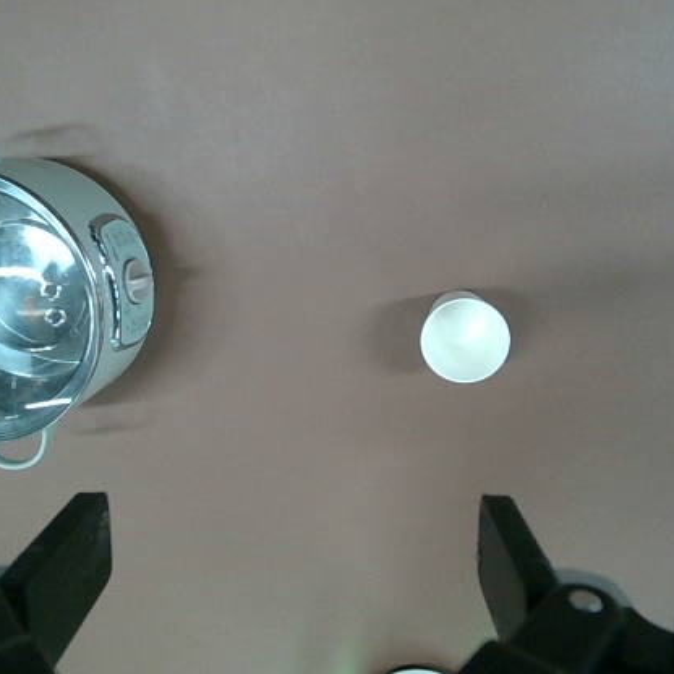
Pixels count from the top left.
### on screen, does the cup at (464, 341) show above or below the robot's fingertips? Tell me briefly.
In the camera image, the cup at (464, 341) is above the robot's fingertips.

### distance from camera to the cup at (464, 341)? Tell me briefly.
Estimated at 54.9 centimeters.

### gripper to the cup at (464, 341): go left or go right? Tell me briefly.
Right, judging by the image.

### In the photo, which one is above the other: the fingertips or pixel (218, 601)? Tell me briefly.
In the photo, the fingertips are above pixel (218, 601).

